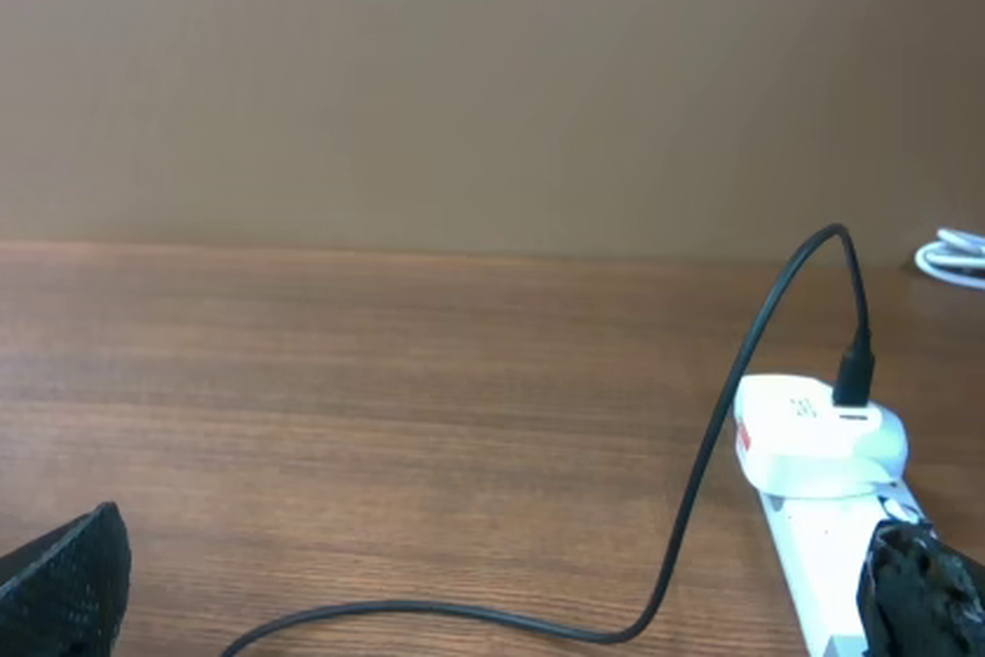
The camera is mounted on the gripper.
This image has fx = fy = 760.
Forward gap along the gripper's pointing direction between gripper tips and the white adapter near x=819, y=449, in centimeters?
19.8
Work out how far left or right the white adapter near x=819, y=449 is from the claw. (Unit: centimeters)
right by 13.9
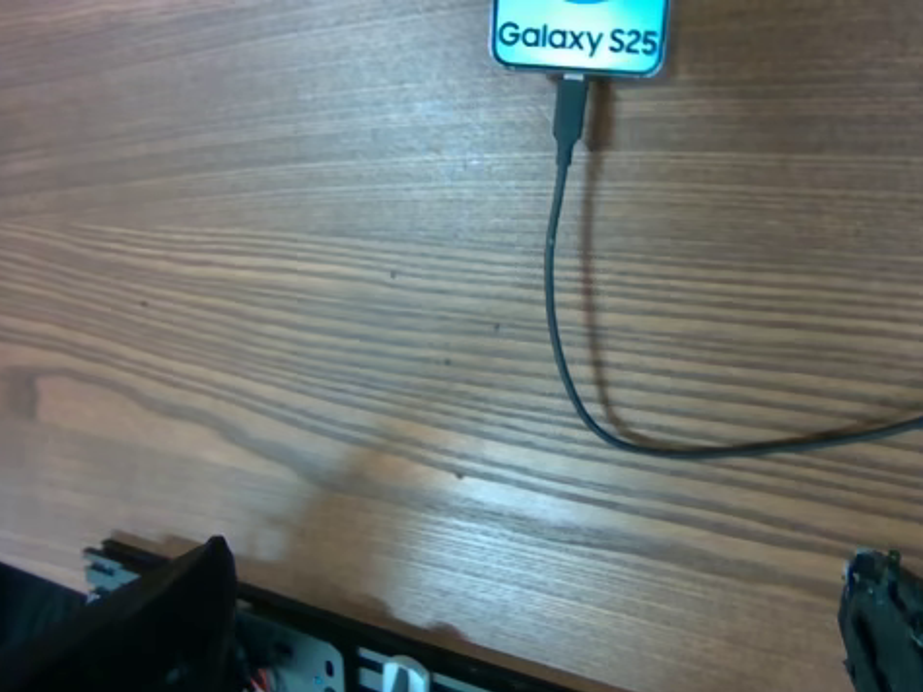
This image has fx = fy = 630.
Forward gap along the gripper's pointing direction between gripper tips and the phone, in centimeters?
20.7
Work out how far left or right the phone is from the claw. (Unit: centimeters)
right by 2.1
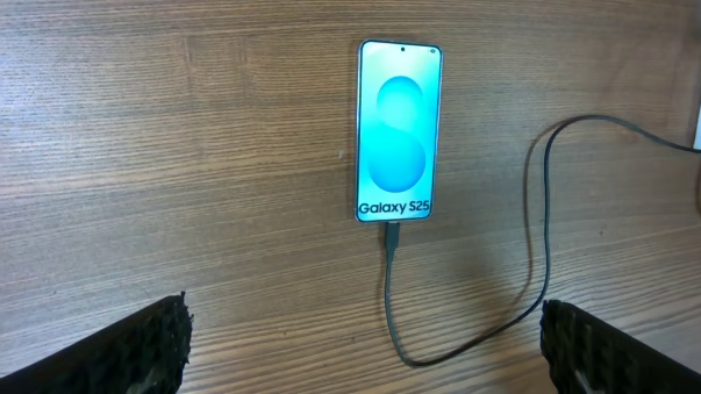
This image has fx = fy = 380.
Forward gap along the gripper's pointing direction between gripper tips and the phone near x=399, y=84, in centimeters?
23.5
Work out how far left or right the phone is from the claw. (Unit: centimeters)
right by 2.1
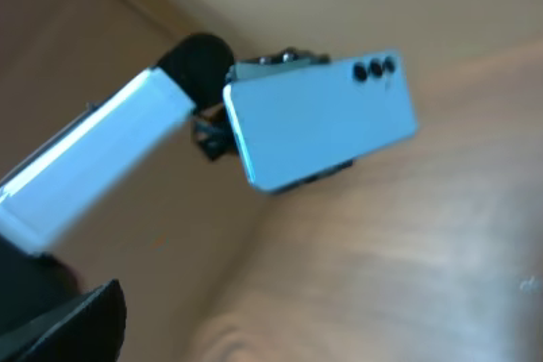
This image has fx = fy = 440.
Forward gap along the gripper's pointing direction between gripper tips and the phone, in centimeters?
21.4
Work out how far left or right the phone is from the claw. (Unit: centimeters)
left by 1.4
